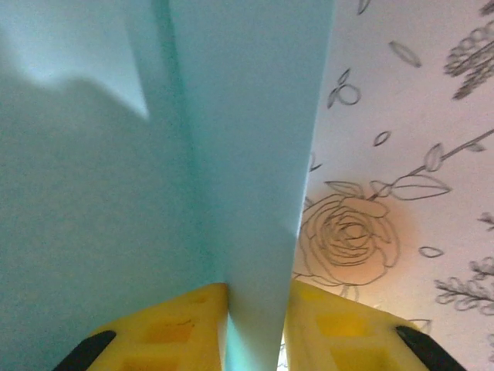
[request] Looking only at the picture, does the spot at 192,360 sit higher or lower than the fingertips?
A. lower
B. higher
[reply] A
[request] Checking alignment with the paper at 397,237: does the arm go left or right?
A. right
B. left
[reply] A
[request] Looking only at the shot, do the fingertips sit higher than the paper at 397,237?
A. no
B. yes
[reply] A
